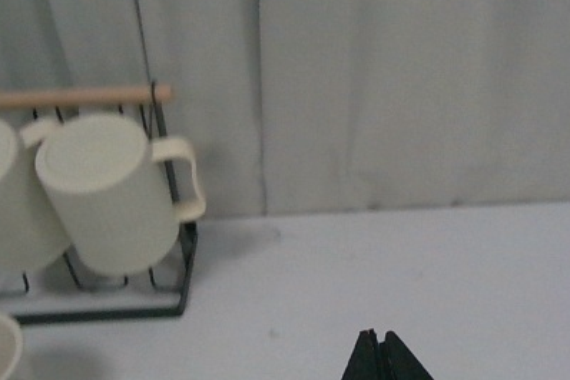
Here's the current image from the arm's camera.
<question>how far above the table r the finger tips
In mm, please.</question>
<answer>To bring its tips level with the table, the hand must descend 251 millimeters.</answer>
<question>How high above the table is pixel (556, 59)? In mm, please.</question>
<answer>Relative to the table, the height of pixel (556, 59) is 172 millimeters.</answer>
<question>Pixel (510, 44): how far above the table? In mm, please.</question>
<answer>Pixel (510, 44) is 186 millimeters above the table.</answer>
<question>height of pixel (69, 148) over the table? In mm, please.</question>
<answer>Measured up from the table, pixel (69, 148) is at 163 millimeters.</answer>
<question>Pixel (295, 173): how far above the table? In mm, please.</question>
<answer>Relative to the table, the height of pixel (295, 173) is 58 millimeters.</answer>
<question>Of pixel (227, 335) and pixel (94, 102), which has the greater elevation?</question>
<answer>The one that's higher is pixel (94, 102).</answer>
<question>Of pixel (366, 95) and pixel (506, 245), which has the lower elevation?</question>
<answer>Of pixel (366, 95) and pixel (506, 245), pixel (506, 245) is lower.</answer>
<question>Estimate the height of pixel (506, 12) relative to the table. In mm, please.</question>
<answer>Measured up from the table, pixel (506, 12) is at 214 millimeters.</answer>
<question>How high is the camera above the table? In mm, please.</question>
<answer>The camera is 324 millimeters above the table.</answer>
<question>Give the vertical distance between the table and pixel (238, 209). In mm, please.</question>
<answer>Pixel (238, 209) is 15 millimeters above the table.</answer>
